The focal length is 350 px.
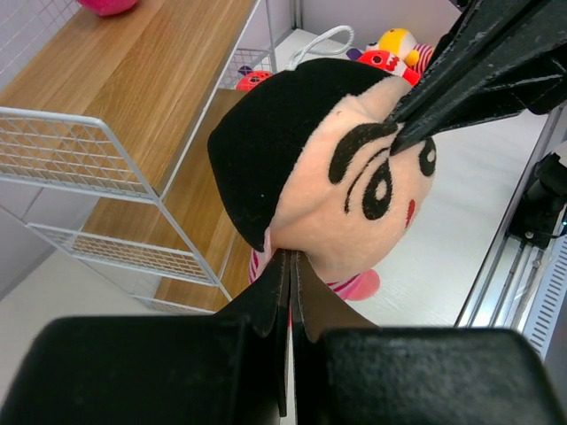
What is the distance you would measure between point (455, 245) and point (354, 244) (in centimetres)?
58.1

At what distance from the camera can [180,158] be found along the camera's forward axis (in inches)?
10.37

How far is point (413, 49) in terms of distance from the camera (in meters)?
0.835

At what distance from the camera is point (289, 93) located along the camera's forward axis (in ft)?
0.422

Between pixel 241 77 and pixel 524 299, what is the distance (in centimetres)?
73.0

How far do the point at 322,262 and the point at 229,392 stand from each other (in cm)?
10.8

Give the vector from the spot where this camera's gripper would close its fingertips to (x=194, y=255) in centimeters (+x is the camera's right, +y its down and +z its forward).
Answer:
(-8.8, 2.0, 17.1)

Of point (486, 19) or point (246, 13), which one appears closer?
point (486, 19)

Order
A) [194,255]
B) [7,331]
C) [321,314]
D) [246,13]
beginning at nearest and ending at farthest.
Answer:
[321,314] → [194,255] → [246,13] → [7,331]

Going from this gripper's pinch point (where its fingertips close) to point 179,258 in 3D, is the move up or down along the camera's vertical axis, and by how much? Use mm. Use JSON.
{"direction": "down", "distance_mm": 32}

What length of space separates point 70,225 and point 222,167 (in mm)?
717

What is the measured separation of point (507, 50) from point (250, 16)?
30.0cm

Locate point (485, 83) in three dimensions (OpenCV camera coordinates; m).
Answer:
(0.072, -0.047, 0.124)

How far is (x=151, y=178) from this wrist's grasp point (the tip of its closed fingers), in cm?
13.9

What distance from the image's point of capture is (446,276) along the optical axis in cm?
61.1

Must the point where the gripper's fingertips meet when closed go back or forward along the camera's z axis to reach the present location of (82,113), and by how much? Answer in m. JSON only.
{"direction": "forward", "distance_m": 0.133}

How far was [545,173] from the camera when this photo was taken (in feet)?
1.886

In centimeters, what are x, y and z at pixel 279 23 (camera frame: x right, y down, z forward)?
(-2.4, -54.3, 98.3)

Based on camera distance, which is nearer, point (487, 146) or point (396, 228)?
point (396, 228)

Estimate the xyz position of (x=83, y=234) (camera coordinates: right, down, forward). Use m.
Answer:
(-0.204, 0.021, 0.342)

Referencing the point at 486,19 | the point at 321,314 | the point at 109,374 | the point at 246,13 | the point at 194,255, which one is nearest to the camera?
the point at 109,374

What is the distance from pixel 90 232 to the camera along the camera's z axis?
422mm

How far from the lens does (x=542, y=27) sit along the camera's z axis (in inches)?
4.39

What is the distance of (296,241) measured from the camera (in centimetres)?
13.1

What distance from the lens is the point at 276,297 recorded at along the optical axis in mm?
90

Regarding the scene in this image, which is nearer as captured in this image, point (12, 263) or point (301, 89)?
point (301, 89)

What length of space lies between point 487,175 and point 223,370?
80.7 cm
